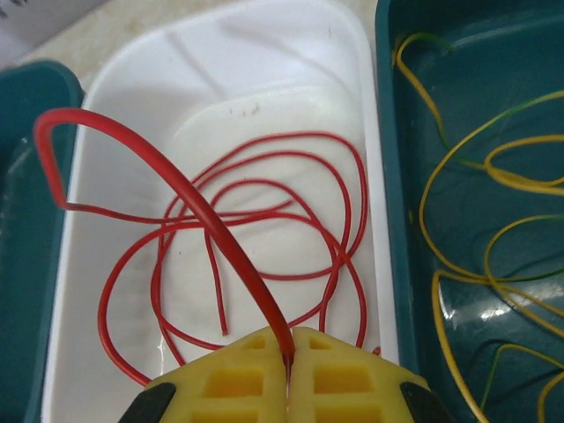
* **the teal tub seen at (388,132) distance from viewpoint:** 13.6 centimetres
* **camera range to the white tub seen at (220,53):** 20.4 centimetres
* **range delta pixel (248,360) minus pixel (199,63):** -14.0 centimetres
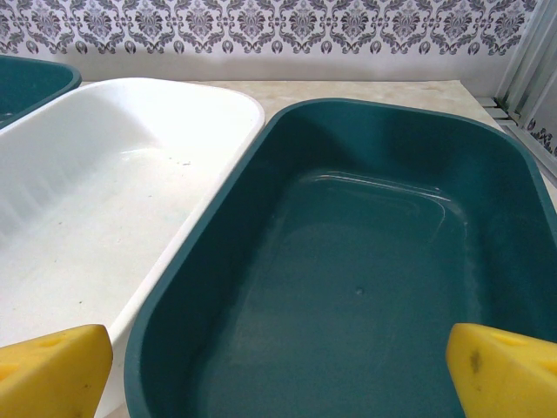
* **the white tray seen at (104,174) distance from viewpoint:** 29.1 centimetres
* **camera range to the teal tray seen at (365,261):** 22.3 centimetres
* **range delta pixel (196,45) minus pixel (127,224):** 16.2 centimetres
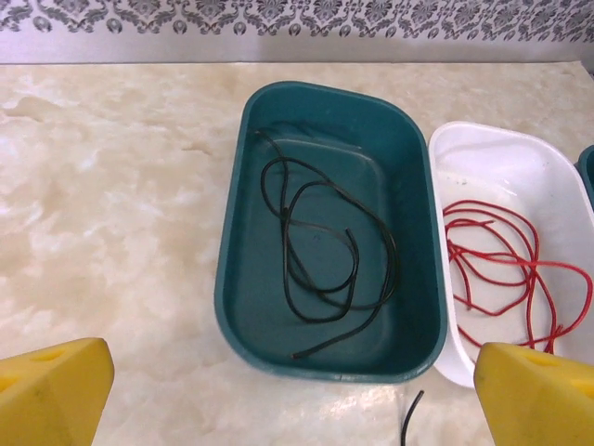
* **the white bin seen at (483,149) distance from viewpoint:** 37.4 centimetres
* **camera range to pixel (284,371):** 22.2 centimetres
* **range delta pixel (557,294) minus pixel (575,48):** -18.1 centimetres
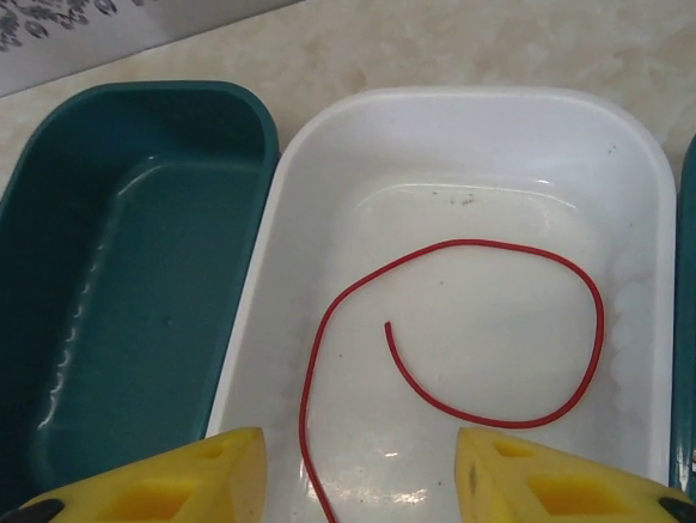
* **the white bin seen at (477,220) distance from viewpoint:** 25.1 centimetres
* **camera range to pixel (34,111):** 38.9 centimetres
